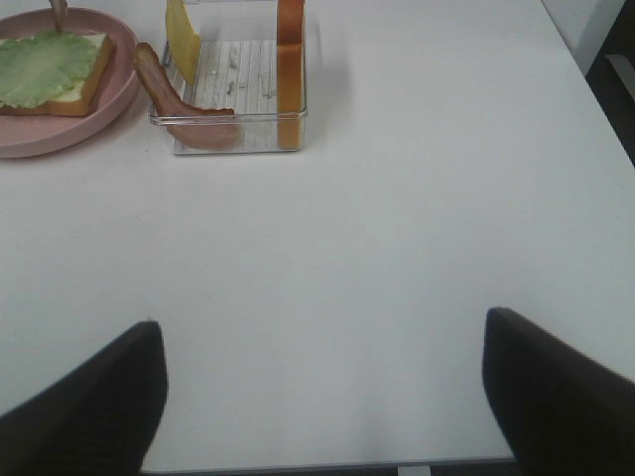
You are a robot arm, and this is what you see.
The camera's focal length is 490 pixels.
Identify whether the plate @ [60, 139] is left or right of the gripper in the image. It's left for the plate @ [60, 139].
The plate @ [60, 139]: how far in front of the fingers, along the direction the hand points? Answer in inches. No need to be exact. About 13 inches along the axis.
